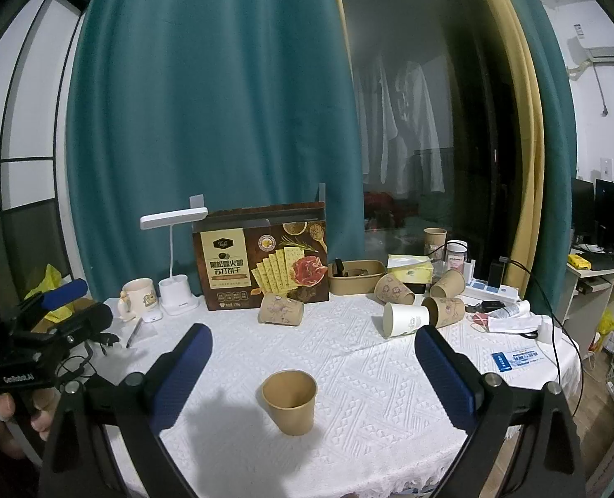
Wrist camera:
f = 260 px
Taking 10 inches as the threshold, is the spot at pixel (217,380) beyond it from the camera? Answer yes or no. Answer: Yes
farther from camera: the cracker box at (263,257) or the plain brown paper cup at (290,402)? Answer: The cracker box
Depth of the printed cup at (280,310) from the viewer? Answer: ~54.7 centimetres
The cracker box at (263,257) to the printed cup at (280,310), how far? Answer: ~14.1 centimetres
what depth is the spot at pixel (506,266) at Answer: ~83.0 centimetres
